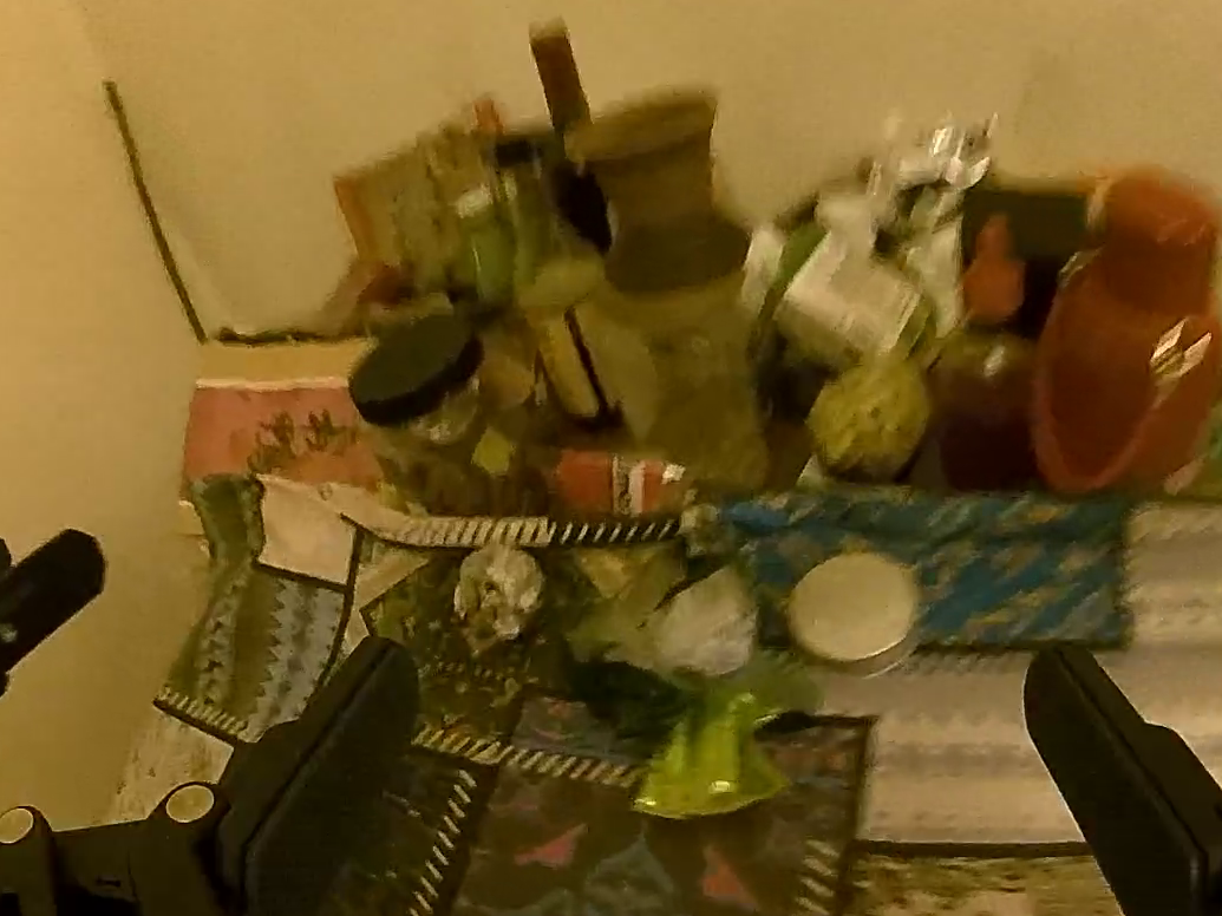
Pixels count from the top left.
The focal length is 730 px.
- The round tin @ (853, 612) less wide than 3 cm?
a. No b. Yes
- a
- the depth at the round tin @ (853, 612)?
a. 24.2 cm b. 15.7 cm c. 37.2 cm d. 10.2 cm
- c
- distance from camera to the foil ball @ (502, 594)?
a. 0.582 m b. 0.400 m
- b
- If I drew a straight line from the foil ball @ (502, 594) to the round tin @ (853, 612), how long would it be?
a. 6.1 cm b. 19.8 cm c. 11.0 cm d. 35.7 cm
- b
